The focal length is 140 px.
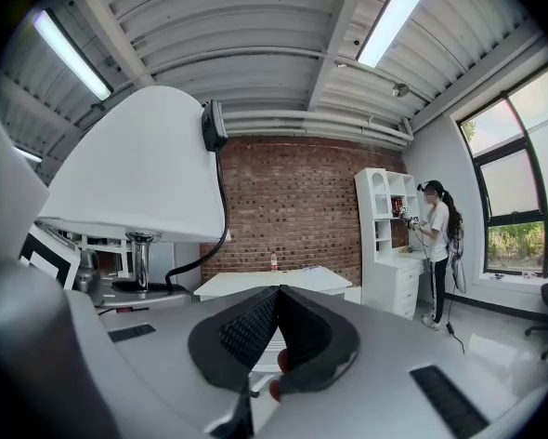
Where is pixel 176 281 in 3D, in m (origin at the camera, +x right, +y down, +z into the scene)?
(-0.857, 0.540, 1.044)

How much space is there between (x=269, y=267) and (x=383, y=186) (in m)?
1.77

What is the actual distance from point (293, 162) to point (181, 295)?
1911 mm

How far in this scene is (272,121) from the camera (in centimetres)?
155.2

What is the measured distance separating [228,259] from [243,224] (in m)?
0.47

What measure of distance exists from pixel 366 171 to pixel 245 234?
66.75 inches

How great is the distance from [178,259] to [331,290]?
1316mm

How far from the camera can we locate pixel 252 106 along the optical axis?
1.64m

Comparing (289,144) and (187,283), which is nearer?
(187,283)

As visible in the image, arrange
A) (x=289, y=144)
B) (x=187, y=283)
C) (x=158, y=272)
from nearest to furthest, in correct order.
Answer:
(x=158, y=272) < (x=187, y=283) < (x=289, y=144)

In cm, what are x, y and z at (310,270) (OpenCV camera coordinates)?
(39.4, 55.0, 144.8)

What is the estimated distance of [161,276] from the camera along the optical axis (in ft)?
3.35

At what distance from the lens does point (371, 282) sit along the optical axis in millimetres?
1446

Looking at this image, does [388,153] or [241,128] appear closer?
[241,128]

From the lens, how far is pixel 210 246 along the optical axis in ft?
5.43

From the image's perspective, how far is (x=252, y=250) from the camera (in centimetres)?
167.6

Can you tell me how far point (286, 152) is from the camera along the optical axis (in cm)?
181.2

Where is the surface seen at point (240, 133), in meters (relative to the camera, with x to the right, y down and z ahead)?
(-0.484, -1.205, 1.772)

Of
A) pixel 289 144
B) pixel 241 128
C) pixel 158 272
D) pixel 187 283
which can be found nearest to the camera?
pixel 158 272

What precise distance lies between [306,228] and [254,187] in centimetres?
84.2

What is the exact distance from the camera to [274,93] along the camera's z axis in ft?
4.79

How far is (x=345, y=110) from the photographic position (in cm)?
165.8
